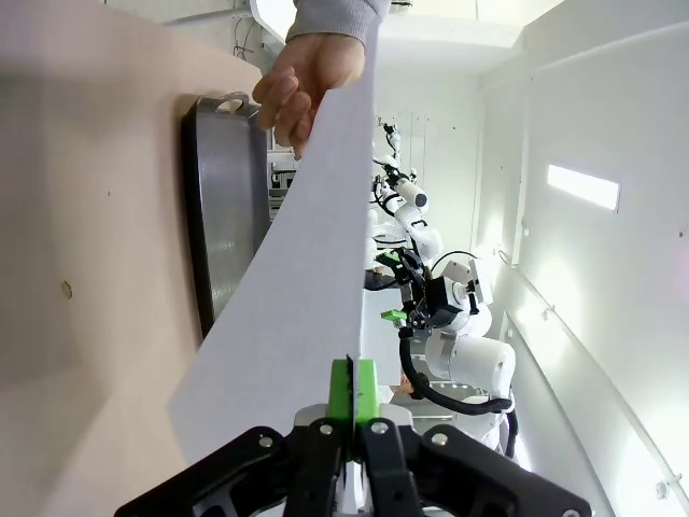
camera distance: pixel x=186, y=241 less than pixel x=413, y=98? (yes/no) Yes.
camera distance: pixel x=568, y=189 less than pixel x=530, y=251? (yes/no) Yes.
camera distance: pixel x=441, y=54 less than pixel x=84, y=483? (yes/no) No.
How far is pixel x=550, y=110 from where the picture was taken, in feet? 9.7 feet.
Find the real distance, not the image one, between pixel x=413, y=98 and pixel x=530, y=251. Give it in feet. 8.3 feet.
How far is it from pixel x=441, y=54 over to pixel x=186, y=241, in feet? 15.2 feet.
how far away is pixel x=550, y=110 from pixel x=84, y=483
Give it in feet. 12.3 feet.
